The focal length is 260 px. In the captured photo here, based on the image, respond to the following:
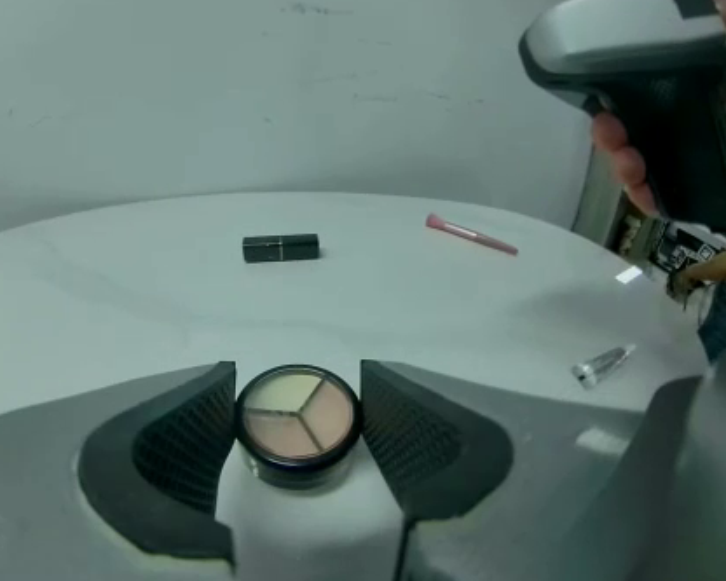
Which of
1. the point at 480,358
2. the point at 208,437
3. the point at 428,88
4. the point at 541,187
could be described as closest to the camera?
the point at 208,437

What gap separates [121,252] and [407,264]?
318mm

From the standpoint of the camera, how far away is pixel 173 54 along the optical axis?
233 mm

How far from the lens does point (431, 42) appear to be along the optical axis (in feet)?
1.22

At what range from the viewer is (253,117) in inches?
13.58

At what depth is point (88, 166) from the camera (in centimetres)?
26.7

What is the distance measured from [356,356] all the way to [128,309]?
18.1cm

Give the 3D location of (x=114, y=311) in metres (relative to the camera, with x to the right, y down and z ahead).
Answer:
(-0.195, 0.027, 0.156)

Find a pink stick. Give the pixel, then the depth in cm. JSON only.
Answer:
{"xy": [472, 234], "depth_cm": 32.1}

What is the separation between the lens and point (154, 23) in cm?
18.8

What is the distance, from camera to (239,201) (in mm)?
372

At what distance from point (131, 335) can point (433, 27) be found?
25.77 inches

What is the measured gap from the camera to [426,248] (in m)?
0.30

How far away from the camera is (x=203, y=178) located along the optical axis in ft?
1.21

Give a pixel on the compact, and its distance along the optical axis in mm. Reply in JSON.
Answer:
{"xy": [297, 419], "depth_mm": 98}

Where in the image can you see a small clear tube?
(602, 363)

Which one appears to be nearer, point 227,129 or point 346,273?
point 346,273

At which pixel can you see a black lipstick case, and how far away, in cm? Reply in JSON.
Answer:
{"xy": [280, 248], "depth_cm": 23.5}

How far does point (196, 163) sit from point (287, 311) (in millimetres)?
353

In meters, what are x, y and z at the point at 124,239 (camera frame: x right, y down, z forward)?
(-0.294, -0.051, 0.241)

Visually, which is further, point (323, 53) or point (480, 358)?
point (323, 53)
